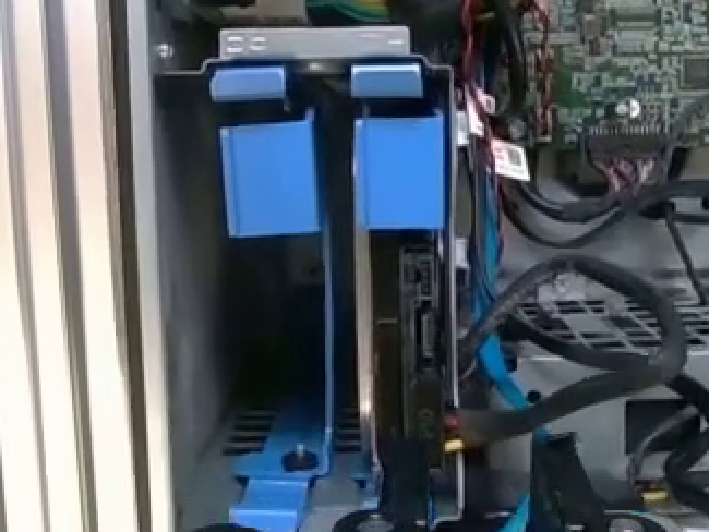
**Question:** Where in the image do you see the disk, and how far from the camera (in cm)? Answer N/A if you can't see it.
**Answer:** (426, 330), 21.2 cm

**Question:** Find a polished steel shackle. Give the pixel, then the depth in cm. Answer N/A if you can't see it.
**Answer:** N/A

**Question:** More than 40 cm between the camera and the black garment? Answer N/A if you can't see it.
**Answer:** N/A

